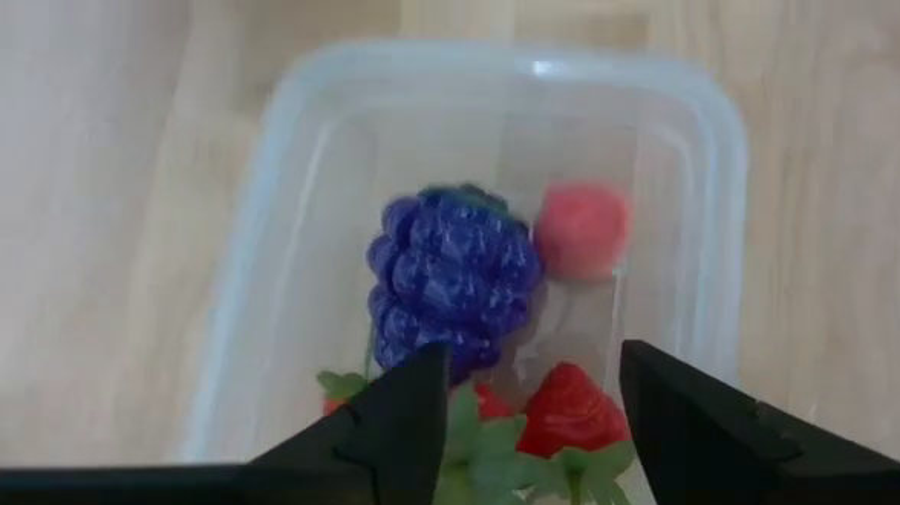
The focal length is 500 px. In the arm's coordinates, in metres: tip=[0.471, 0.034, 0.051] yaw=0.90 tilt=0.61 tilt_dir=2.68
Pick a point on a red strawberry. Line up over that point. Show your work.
Red strawberry: at (576, 420)
Spot straight below the gripper: (546, 374)
Gap right in the image ~ 0.008 m
Gap up in the image ~ -0.013 m
Image right, in the arm's axes = (cos(yaw), sin(yaw)) = (cos(0.90), sin(0.90)) = (0.622, 0.783)
Image up, in the arm's axes = (-sin(yaw), cos(yaw)) = (-0.783, 0.622)
Move = gap right * image right + gap up * image up = 0.008 * (0.622, 0.783) + (-0.013) * (-0.783, 0.622) = (0.015, -0.002) m
Target = tip + move = (0.471, 0.034) + (0.015, -0.002) = (0.486, 0.032) m
Distance to move = sqrt(0.015**2 + (-0.002)**2) = 0.015 m
Lined up already (within 0.02 m)? 0.015 < 0.02, so yes
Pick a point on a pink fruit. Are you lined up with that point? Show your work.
Pink fruit: at (583, 219)
Spot straight below the gripper: (546, 374)
Gap right in the image ~ 0.012 m
Gap up in the image ~ 0.041 m
Image right, in the arm's axes = (cos(yaw), sin(yaw)) = (cos(0.90), sin(0.90)) = (0.622, 0.783)
Image up, in the arm's axes = (-sin(yaw), cos(yaw)) = (-0.783, 0.622)
Move = gap right * image right + gap up * image up = 0.012 * (0.622, 0.783) + 0.041 * (-0.783, 0.622) = (-0.025, 0.035) m
Target = tip + move = (0.471, 0.034) + (-0.025, 0.035) = (0.446, 0.069) m
Distance to move = sqrt((-0.025)**2 + 0.035**2) = 0.043 m
Lined up (within 0.02 m)? 0.043 >= 0.02, so no
